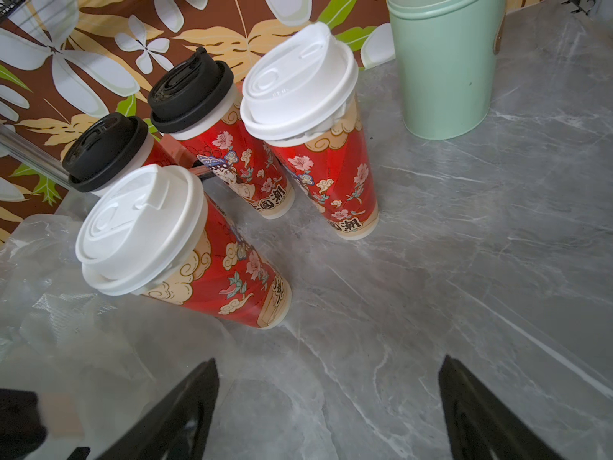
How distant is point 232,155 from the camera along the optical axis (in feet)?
0.904

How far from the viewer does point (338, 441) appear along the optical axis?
0.707 ft

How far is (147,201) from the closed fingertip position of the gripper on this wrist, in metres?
0.132

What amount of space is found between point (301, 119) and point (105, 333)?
431mm

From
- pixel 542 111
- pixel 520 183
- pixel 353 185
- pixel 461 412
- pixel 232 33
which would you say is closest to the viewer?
pixel 461 412

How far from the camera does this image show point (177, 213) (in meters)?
0.160

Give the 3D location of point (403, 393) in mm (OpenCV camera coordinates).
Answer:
(82, 128, 212)

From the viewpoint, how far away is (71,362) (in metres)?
0.399

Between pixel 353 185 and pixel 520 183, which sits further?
pixel 520 183

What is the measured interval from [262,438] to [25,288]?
0.555 metres

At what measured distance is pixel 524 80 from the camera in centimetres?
30.8

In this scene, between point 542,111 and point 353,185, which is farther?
point 542,111

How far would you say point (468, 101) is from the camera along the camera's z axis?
277 mm

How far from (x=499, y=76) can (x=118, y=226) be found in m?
0.448

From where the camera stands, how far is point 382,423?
20.9 cm

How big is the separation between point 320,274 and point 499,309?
17.3 cm

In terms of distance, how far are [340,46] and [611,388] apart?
284mm

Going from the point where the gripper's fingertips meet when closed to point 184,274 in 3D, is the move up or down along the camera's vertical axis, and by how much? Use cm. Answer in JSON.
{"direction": "up", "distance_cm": 2.4}

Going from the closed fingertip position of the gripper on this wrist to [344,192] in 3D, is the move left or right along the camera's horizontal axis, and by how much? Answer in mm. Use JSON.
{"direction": "right", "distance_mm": 28}

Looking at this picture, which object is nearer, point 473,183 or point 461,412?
point 461,412

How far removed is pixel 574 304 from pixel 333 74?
0.806ft

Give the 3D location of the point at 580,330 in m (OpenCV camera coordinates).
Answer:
(0.208, 0.071, 0.183)

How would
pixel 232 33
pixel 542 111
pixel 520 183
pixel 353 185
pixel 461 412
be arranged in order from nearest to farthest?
pixel 461 412 → pixel 353 185 → pixel 520 183 → pixel 542 111 → pixel 232 33

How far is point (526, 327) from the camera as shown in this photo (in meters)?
0.197

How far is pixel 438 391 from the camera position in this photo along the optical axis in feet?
0.663

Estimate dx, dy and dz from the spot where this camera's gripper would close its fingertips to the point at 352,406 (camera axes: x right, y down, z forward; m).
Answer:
(0.034, 0.093, 0.128)

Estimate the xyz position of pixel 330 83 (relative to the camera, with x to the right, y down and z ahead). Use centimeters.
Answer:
(1.5, -8.5, 15.9)
